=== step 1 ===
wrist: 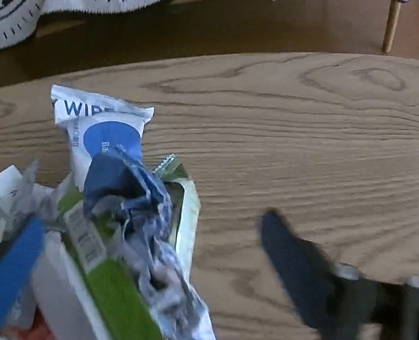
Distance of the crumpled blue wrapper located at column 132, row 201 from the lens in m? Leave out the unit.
0.119
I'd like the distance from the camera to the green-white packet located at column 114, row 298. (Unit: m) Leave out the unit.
0.110
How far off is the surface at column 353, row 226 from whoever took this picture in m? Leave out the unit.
0.179
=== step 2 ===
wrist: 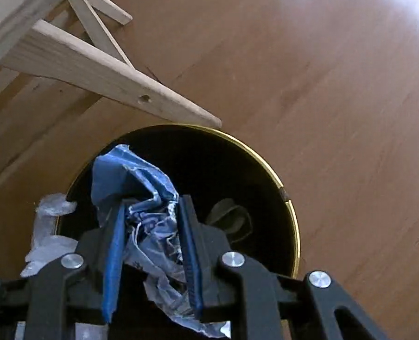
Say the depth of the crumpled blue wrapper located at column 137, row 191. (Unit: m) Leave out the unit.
0.111
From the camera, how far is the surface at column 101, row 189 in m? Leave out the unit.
0.112
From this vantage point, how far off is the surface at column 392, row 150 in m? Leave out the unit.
0.503
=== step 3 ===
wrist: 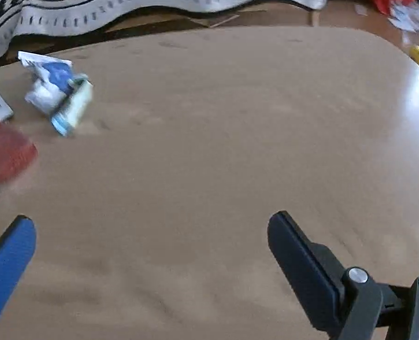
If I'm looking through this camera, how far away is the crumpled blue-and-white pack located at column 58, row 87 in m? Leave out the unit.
0.303
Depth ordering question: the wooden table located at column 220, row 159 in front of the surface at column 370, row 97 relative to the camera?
yes
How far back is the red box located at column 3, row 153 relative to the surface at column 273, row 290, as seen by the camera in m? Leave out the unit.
0.051
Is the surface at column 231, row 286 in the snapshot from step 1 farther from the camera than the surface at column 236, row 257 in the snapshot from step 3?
no
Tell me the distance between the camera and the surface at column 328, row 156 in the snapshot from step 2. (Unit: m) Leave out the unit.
0.528
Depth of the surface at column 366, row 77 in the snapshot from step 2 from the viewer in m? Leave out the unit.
0.539
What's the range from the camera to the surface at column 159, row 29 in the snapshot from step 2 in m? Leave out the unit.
0.659
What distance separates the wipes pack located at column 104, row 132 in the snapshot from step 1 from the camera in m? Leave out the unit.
0.188
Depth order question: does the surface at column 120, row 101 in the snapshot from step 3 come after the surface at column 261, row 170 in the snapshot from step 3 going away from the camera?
yes
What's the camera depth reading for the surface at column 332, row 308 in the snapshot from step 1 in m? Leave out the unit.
0.067
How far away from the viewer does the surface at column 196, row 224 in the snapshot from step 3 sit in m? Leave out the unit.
0.224
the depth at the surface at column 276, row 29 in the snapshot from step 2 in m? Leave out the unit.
0.600
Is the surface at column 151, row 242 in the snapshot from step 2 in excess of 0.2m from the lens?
no
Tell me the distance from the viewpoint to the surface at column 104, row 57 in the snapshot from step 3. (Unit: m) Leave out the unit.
0.387
